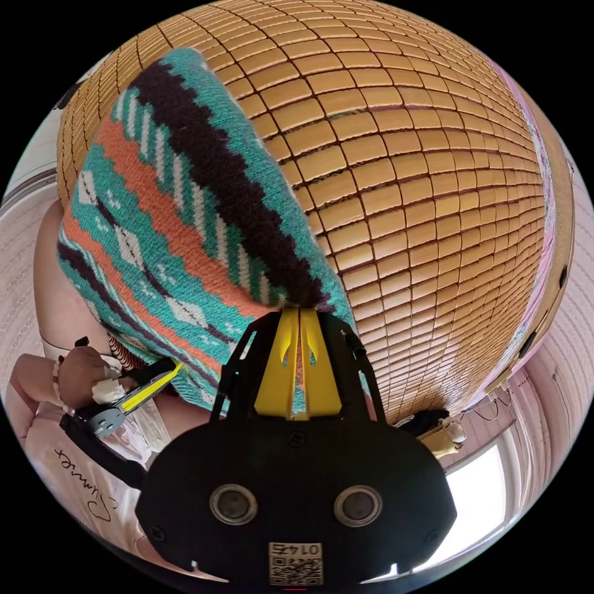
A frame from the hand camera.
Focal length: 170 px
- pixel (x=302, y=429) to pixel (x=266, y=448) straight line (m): 0.013
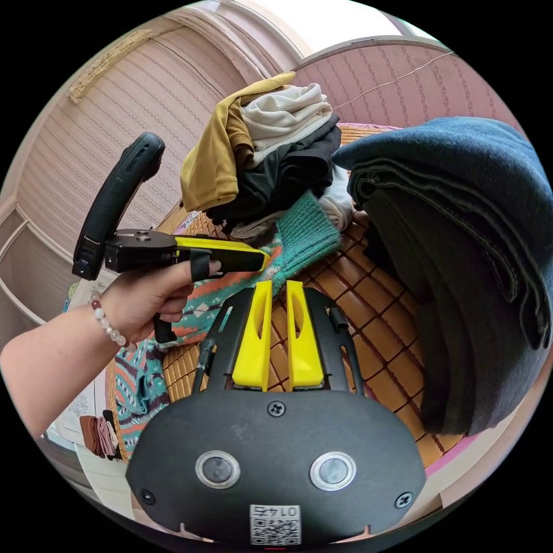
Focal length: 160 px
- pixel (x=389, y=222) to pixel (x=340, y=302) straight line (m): 0.103
